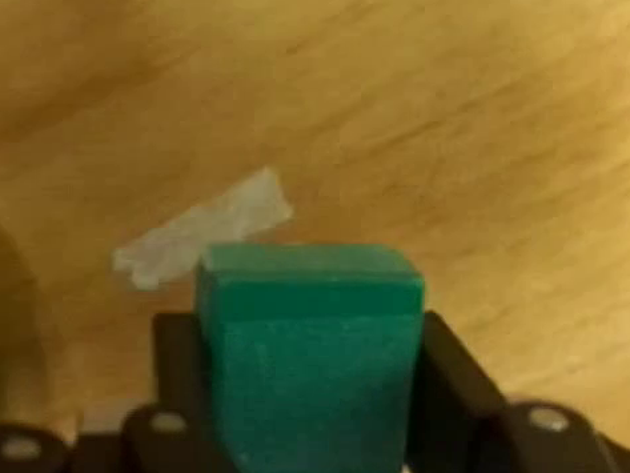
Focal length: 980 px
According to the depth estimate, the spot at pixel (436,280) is 9 in from the camera.
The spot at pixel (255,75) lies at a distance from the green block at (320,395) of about 3 in.
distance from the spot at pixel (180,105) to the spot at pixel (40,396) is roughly 3 in
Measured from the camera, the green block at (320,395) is 6 in away.
